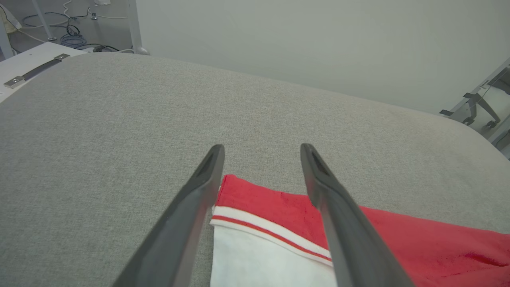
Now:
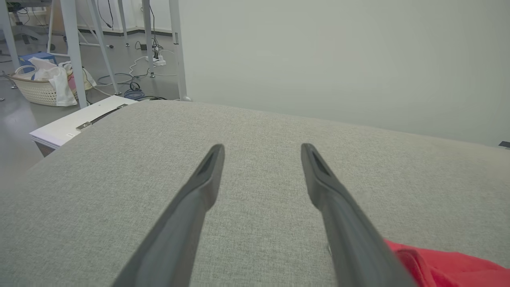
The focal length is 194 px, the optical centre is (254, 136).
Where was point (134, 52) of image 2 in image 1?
out of view
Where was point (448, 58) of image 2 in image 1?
[413, 29]
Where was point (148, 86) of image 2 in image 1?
[89, 30]
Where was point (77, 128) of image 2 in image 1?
[6, 84]
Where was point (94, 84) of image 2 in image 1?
[18, 26]
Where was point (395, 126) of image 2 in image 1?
[356, 92]
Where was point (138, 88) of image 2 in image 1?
[77, 33]
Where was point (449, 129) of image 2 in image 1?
[401, 97]
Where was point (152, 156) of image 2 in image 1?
[113, 122]
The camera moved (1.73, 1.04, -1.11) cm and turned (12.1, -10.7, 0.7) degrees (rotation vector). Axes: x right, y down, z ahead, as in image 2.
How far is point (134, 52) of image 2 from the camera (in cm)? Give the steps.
Match in image 1: out of view, so can't triangulate
Estimated depth ≈ 201.4 cm
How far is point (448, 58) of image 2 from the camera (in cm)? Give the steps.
Match in image 1: (413, 29)
Lens distortion: too large to triangulate
Estimated depth ≈ 51.3 cm
